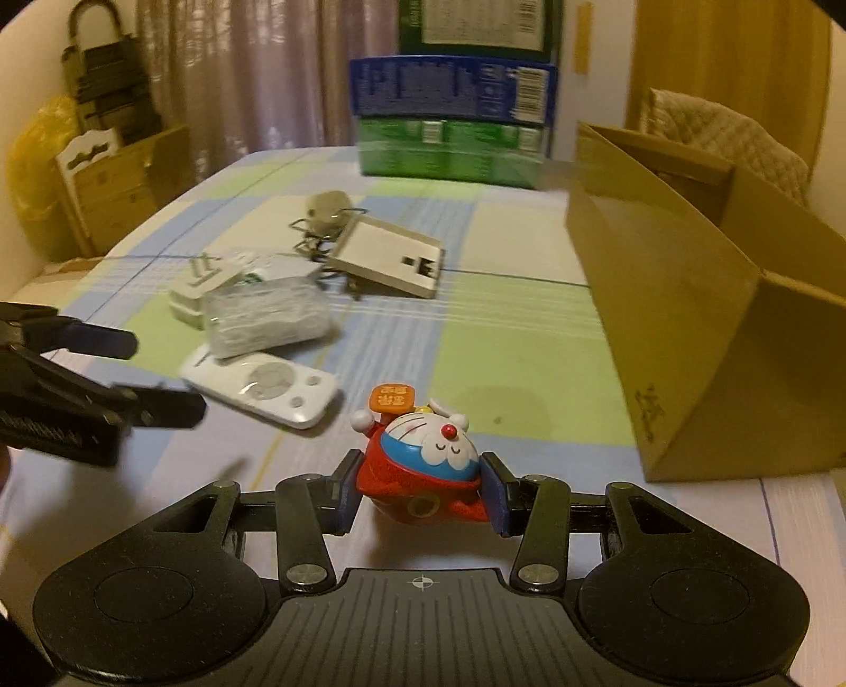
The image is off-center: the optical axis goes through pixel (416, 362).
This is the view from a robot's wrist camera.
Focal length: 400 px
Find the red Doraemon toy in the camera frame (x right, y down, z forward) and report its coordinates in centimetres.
(-0.1, 3.2, 11.9)
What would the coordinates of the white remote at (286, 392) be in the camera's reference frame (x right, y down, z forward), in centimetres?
(-7.6, 1.5, 21.5)
